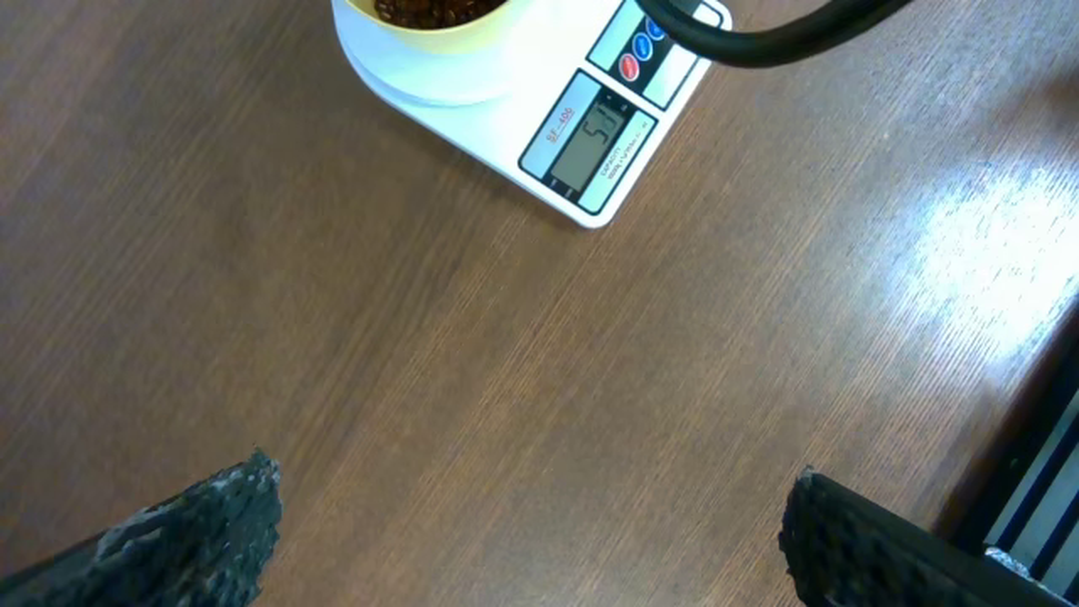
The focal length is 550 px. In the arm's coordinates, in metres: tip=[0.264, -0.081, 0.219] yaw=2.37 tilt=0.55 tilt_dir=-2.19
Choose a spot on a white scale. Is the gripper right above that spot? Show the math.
White scale: at (557, 103)
Where the gripper would land: (574, 393)
Offset right in the image ≈ -0.009 m
Offset up in the image ≈ 0.166 m
Image right, in the arm's axes = (cos(yaw), sin(yaw)) = (cos(2.37), sin(2.37)) = (-0.717, 0.697)
Image up, in the arm's axes = (-sin(yaw), cos(yaw)) = (-0.697, -0.717)
Move = offset right × image right + offset up × image up = -0.009 × (-0.717, 0.697) + 0.166 × (-0.697, -0.717) = (-0.109, -0.125) m
Goal = tip + move = (0.264, -0.081) + (-0.109, -0.125) = (0.155, -0.206) m
Distance to move = √((-0.109)² + (-0.125)²) = 0.166 m
Lined up (within 0.02 m)? 0.166 ≥ 0.02, so no
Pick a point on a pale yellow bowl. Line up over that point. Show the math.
Pale yellow bowl: at (474, 36)
Where the gripper would land: (574, 393)
Offset right in the image ≈ -0.050 m
Offset up in the image ≈ 0.186 m
Image right, in the arm's axes = (cos(yaw), sin(yaw)) = (cos(2.37), sin(2.37)) = (-0.717, 0.697)
Image up, in the arm's axes = (-sin(yaw), cos(yaw)) = (-0.697, -0.717)
Move = offset right × image right + offset up × image up = -0.050 × (-0.717, 0.697) + 0.186 × (-0.697, -0.717) = (-0.094, -0.168) m
Goal = tip + move = (0.264, -0.081) + (-0.094, -0.168) = (0.170, -0.249) m
Distance to move = √((-0.094)² + (-0.168)²) = 0.193 m
Lined up before moving (within 0.02 m)? 0.193 ≥ 0.02, so no
